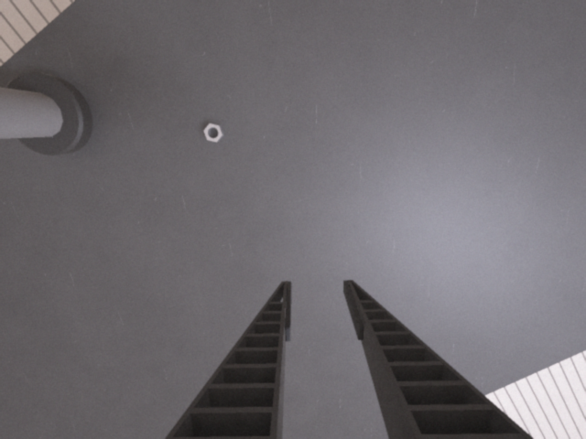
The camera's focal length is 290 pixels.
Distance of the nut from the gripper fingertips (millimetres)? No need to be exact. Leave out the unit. 262
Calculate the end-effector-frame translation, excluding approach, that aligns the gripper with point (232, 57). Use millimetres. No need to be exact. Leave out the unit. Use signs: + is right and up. -84, 162
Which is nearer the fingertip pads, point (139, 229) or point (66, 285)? point (139, 229)
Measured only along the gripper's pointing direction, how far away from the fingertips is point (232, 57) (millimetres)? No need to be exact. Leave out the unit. 230
